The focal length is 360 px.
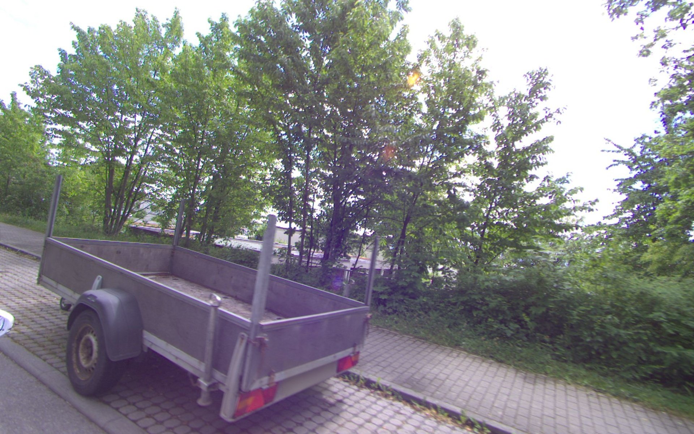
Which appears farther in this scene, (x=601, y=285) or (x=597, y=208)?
(x=597, y=208)

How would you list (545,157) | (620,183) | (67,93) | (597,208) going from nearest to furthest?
(545,157) → (597,208) → (67,93) → (620,183)

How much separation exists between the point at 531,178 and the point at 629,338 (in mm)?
3722

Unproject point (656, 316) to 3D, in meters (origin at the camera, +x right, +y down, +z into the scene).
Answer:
(4.18, 1.17, 4.84)

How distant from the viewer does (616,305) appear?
17.1 feet

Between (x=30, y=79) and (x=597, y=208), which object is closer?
(x=597, y=208)

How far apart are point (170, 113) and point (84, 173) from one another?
8.16 m

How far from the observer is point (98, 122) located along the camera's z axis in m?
10.6

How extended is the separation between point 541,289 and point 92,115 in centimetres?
1229

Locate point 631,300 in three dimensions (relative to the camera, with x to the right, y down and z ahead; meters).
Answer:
(3.97, 1.00, 5.00)

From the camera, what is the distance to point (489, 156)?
7.03m

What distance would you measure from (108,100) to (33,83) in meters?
2.63

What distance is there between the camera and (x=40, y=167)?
14289 millimetres

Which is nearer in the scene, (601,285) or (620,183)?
(601,285)

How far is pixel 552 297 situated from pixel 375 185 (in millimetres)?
3401

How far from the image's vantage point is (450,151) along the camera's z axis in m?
6.65

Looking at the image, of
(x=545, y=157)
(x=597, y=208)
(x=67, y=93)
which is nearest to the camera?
(x=545, y=157)

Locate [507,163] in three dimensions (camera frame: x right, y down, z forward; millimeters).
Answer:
(3506, -1349, 7881)

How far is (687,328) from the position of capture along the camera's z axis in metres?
4.48

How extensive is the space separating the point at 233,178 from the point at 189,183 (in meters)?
1.69

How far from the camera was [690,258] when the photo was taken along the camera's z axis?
11.5 m

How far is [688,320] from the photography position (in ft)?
14.8

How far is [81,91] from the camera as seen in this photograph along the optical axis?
10588 millimetres
